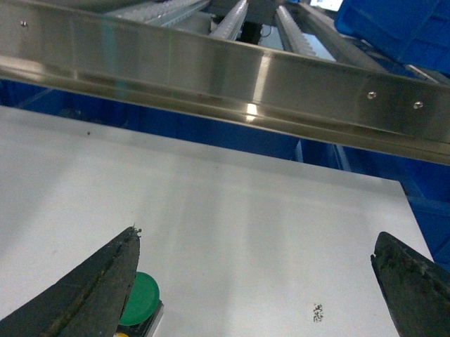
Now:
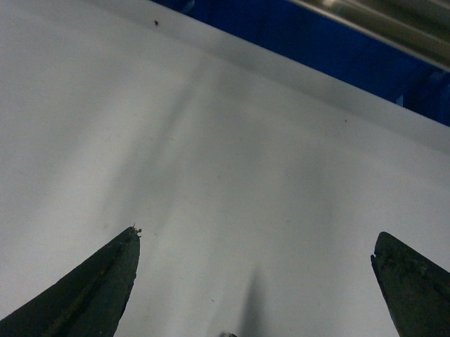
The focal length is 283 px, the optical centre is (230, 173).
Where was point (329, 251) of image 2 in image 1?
[210, 246]
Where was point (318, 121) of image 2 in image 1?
[200, 175]
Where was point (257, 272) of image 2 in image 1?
[161, 265]
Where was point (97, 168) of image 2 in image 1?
[54, 222]
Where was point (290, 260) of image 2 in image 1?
[183, 255]
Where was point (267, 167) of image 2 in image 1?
[167, 205]
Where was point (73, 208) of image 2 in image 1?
[37, 246]
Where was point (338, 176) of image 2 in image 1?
[215, 203]
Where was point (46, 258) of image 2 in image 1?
[19, 278]
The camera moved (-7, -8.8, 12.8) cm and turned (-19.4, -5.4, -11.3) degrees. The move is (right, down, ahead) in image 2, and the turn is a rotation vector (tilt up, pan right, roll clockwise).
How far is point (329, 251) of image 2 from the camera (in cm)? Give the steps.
In image 1: (210, 246)
Lens distortion: small
Corrected for the turn = (210, 246) rotated by (19.4, 5.4, 11.3) degrees = (233, 146)
Parallax in y = 146 − 251 = -105 px
Pixels from centre = 146 − 173 = -27 px
Depth = (focal length × move down − pixels from centre × move ahead) ÷ parallax = (283 × (-8.8) − (-27) × 12.8) ÷ (-105) = (-2490.4 − (-345.6)) ÷ (-105) = -2144.8 ÷ (-105) = 20.4 cm
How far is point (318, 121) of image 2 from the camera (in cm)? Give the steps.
In image 1: (200, 175)
Lens distortion: small
Corrected for the turn = (200, 175) rotated by (19.4, 5.4, 11.3) degrees = (236, 73)
Parallax in x = 236 − 318 = -82 px
Pixels from centre = 236 − 230 = 6 px
Depth = (focal length × move right − pixels from centre × move ahead) ÷ parallax = (283 × (-7) − 6 × 12.8) ÷ (-82) = (-1981 − 76.8) ÷ (-82) = -2057.8 ÷ (-82) = 25.1 cm
